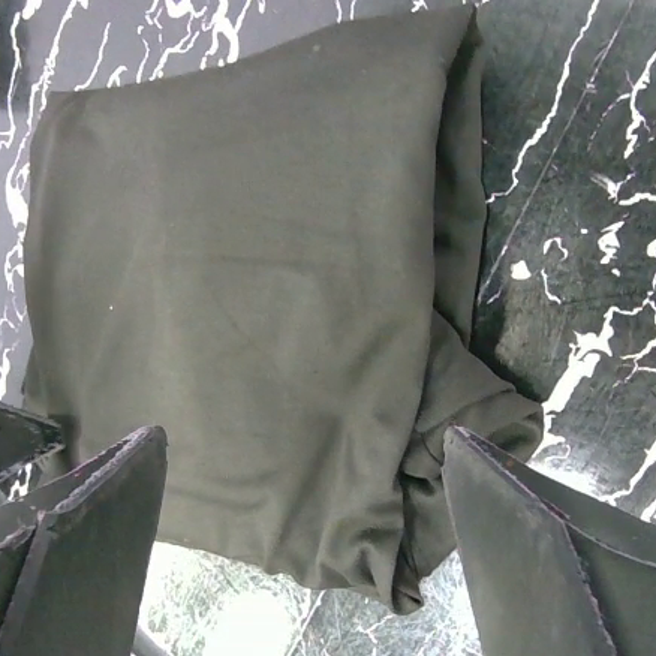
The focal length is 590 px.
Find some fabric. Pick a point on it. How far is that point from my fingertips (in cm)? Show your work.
Where the fingertips would meet: pixel (300, 442), depth ≈ 14.9 cm
Fabric: pixel (252, 243), depth ≈ 21.5 cm
Forward = object depth - fingertip depth = 21.5 - 14.9 = 6.6 cm
Right of the fingertips ≈ -1.8 cm
Down from the fingertips ≈ -6.4 cm
Straight-line distance = sqrt(forward^2 + right^2 + down^2) = sqrt(6.6^2 + (-1.8)^2 + (-6.4)^2) = 9.4 cm
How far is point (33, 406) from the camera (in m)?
0.327
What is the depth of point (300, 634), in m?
0.274
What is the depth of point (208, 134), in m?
0.224
